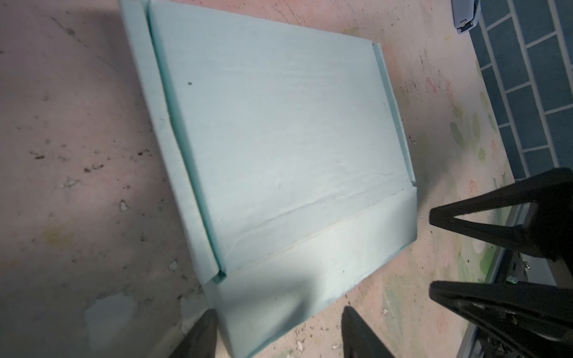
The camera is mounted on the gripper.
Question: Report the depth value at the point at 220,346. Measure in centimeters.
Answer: 10.8 centimeters

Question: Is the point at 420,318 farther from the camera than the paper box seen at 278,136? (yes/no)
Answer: yes

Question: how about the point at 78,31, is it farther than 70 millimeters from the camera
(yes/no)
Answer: yes

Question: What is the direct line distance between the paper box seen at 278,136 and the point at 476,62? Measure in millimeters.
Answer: 526 millimeters

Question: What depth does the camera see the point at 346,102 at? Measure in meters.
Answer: 0.140 meters

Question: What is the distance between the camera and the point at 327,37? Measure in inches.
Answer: 5.6 inches

